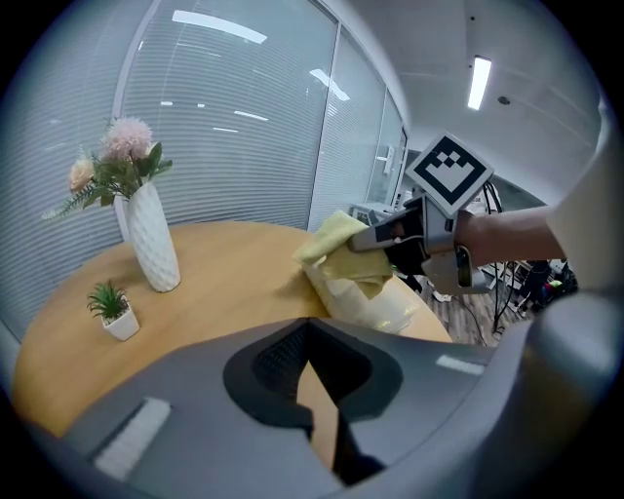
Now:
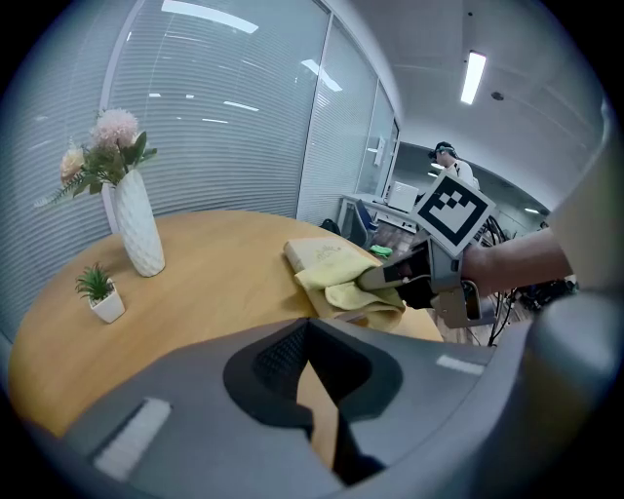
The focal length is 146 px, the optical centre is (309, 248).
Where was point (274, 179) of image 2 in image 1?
[285, 190]
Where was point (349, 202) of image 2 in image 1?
[360, 211]
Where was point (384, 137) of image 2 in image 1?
[393, 146]
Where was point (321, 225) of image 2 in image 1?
hidden
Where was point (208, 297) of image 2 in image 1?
[224, 317]
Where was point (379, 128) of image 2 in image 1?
[388, 136]
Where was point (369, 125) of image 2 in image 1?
[378, 134]
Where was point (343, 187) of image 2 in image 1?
[354, 196]
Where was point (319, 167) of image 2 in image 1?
[329, 176]
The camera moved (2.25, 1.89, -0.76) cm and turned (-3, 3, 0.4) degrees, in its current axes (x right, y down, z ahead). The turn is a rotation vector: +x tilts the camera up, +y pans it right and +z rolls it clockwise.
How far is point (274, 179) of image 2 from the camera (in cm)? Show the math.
In image 1: (285, 190)
Lens distortion: small
Corrected for the turn = (285, 190) rotated by (3, -3, -0.4) degrees = (276, 180)
Parallax in x = 276 - 274 = 2 px, too small to triangulate
Estimated depth ≈ 86.0 cm
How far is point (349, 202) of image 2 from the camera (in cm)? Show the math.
In image 1: (360, 211)
Lens distortion: small
Corrected for the turn = (360, 211) rotated by (3, -3, -0.4) degrees = (352, 203)
Parallax in x = 352 - 349 = 3 px, too small to triangulate
Estimated depth ≈ 163.9 cm
